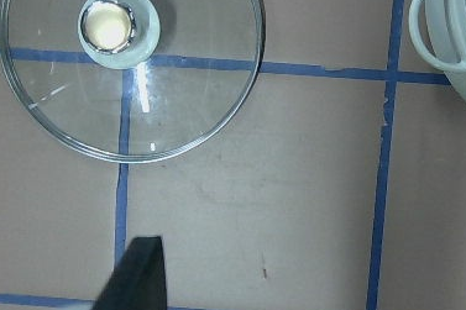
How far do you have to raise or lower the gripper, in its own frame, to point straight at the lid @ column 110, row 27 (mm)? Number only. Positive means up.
40

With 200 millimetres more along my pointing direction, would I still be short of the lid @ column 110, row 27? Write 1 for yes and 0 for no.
1

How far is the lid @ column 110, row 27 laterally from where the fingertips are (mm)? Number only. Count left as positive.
164

